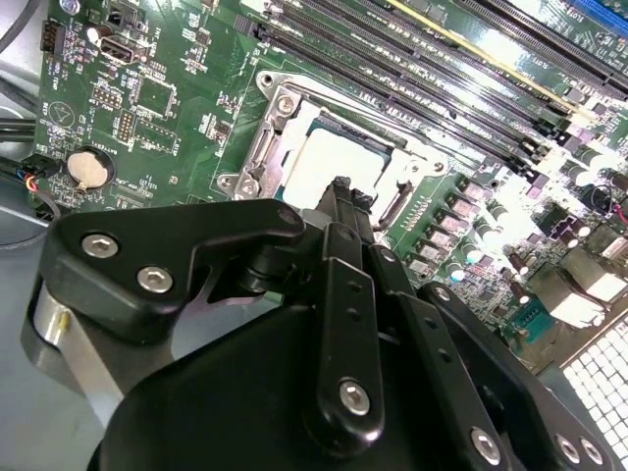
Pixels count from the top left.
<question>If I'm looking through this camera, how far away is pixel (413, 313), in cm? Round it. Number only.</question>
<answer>9</answer>
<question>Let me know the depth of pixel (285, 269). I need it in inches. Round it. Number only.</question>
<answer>4</answer>
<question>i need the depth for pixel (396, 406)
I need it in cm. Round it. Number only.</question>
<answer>7</answer>
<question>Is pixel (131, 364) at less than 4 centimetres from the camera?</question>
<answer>no</answer>
